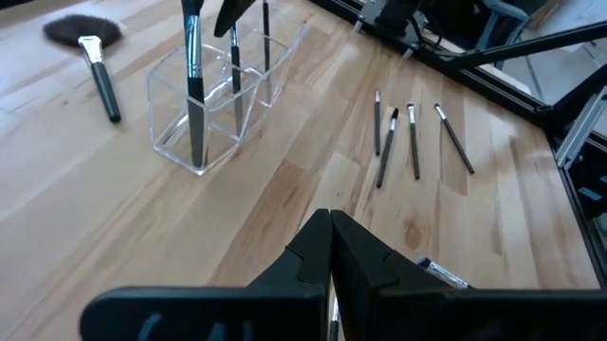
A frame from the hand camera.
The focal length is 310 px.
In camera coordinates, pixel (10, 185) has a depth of 21 centimetres.
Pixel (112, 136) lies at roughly 26 centimetres from the camera.
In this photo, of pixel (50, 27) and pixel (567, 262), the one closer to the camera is pixel (50, 27).
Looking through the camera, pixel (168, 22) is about 39 centimetres away.
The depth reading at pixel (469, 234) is 34 centimetres.
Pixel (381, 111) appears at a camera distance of 43 centimetres.
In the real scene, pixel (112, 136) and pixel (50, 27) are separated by 16 centimetres, point to point.
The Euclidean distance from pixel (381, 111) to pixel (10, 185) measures 39 centimetres.
